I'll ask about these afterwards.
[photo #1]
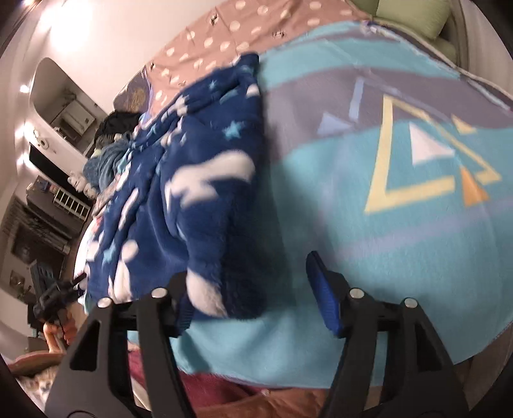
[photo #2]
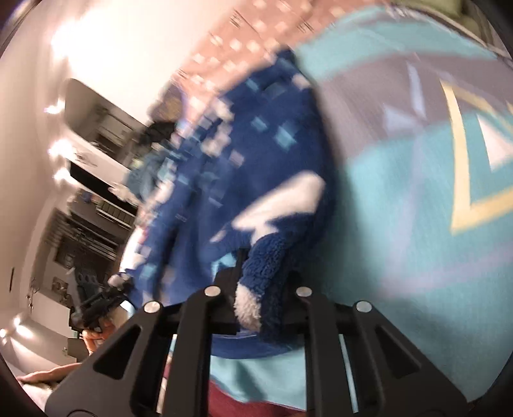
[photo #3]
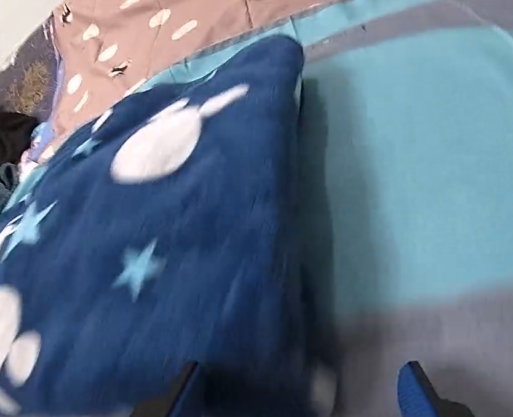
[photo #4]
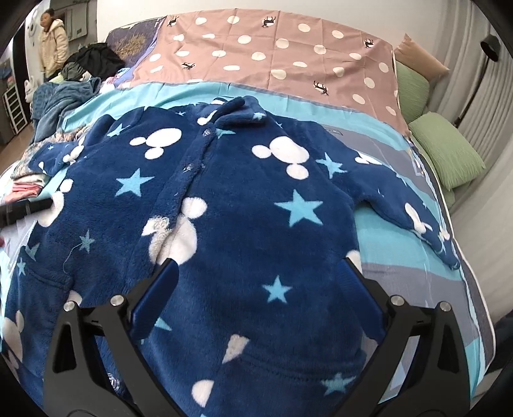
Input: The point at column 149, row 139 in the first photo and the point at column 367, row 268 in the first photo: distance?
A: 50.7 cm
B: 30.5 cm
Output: A
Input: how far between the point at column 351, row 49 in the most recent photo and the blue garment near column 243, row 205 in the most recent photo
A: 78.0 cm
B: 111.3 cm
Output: B
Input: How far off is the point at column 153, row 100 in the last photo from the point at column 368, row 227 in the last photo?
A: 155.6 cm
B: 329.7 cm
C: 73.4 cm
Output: C
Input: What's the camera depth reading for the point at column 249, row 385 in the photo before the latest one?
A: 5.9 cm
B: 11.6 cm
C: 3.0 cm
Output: B
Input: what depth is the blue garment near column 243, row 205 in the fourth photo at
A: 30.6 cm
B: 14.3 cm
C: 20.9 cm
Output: C
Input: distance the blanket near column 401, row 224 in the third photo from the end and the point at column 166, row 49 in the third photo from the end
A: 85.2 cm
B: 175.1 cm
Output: B
